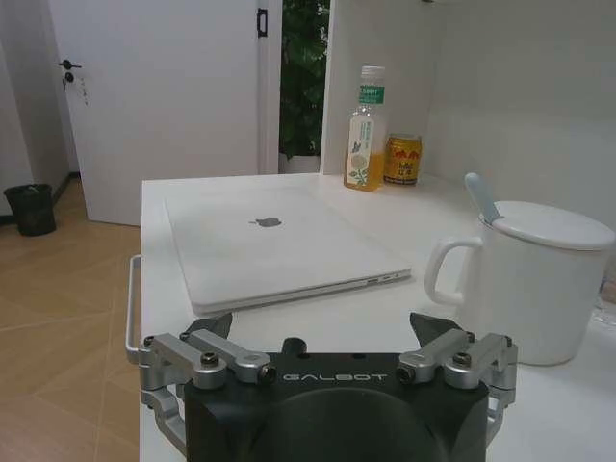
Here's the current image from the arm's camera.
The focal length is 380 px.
Seen from the camera, the spot at (452,230) lies at a depth of 514 mm.
The z-distance from the camera to the spot at (64,213) is 2454 mm.
As the crow flies, the white lidded mug @ (539,279) to the spot at (209,265) is 269 mm.
From the viewpoint of this photo, the closed silver laptop @ (280,245) is 406 mm away.
Checking the white lidded mug @ (539,279) against the spot at (209,265), the one with less depth is the white lidded mug @ (539,279).
